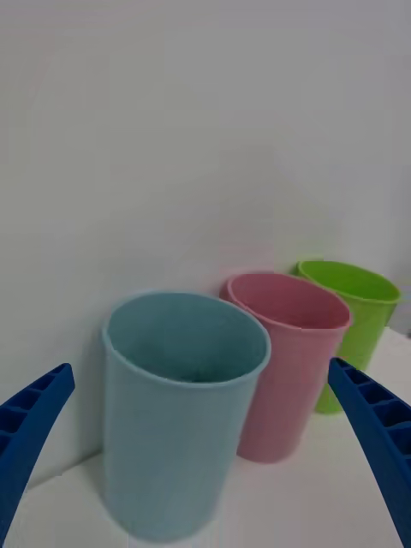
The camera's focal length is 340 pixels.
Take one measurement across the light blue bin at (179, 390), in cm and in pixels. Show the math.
True span ≈ 13.6 cm
Edge pixels: (105, 417), (245, 417)
Span in the image = 245 − 105 = 140 px
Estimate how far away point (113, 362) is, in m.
0.29
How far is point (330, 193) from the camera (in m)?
0.57
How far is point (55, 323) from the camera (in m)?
0.34
